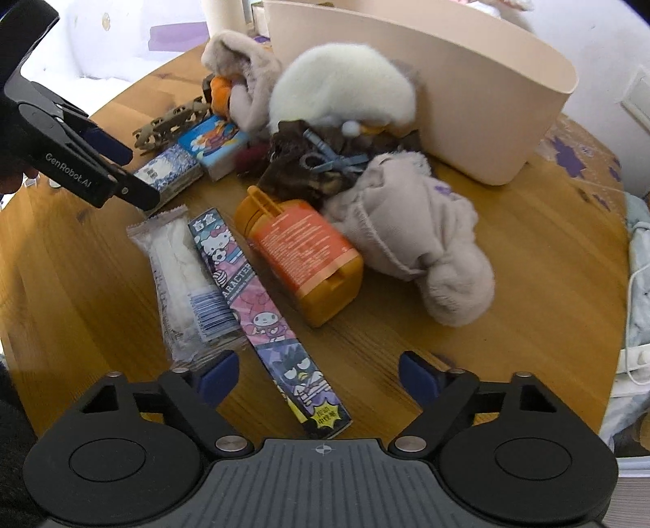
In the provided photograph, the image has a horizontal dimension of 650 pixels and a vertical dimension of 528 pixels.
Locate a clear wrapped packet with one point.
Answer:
[183,280]

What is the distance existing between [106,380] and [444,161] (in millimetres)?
269

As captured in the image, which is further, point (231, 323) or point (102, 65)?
point (102, 65)

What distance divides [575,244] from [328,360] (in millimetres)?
270

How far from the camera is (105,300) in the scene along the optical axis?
194 mm

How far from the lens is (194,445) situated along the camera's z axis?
5.3cm

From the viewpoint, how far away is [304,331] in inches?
7.21

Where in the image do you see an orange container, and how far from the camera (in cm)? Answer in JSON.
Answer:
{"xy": [305, 260], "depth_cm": 15.8}

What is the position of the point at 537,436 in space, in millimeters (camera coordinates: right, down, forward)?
(49, 35, 48)

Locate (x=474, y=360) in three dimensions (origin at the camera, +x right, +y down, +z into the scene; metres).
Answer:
(0.101, 0.052, 0.174)

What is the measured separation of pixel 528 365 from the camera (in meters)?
0.170

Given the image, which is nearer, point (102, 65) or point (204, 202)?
point (204, 202)

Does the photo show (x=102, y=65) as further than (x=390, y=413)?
Yes

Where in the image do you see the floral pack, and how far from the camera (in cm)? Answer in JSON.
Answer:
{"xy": [170, 171], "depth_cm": 21.9}

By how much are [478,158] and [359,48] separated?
12.4cm

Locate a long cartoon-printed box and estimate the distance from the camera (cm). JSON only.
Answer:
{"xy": [264, 320], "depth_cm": 16.3}

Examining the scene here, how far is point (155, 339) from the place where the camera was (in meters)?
0.185

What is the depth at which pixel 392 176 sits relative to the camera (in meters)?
0.142

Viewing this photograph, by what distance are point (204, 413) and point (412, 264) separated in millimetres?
121

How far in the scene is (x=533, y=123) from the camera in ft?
0.482

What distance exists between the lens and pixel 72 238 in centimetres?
21.6
